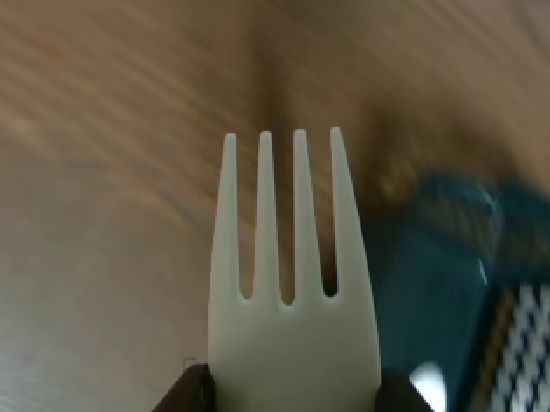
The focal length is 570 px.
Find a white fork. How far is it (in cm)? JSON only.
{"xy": [292, 351], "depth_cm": 9.3}
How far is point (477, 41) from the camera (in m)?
0.38
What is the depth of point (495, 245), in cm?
33.4
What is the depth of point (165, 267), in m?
0.30
